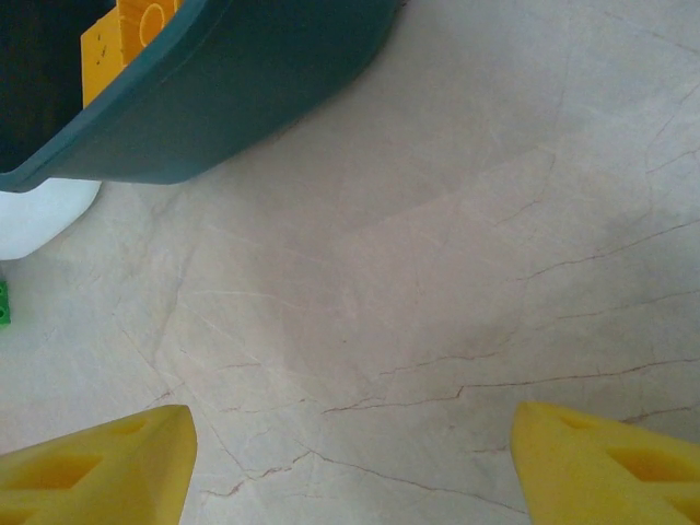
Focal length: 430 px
(1) Tell me the horizontal and vertical moves to align the end effector with the white tub at (44, 213).
1) 15cm to the left; 0cm up
2) 15cm to the right; 0cm up
Solution: 1
(2) How much up or down, in tool terms, separates the jaws' aim from the orange brick at (126, 33)?
1) 8cm up
2) 8cm down
Solution: 1
(3) For the TCP to reach the teal tub at (252, 98), what translation is needed in the TCP frame?
1) 3cm to the left; 6cm down; 6cm forward
2) 3cm to the left; 6cm up; 6cm forward
3) 3cm to the right; 6cm up; 6cm forward
4) 3cm to the right; 6cm down; 6cm forward
Solution: 2
(4) My fingers vs the orange brick at (126, 33): how far apart, left to right?
1) 8cm to the left
2) 8cm to the right
Solution: 1
(5) How far ahead of the fingertips, in the direction they point, is the orange brick at (126, 33)?
1) 2cm
2) 4cm
3) 6cm
4) 10cm
Solution: 4
(6) From the fingertips, how far forward (along the gripper axis) is the white tub at (44, 213)?
1) 27cm
2) 12cm
Solution: 2
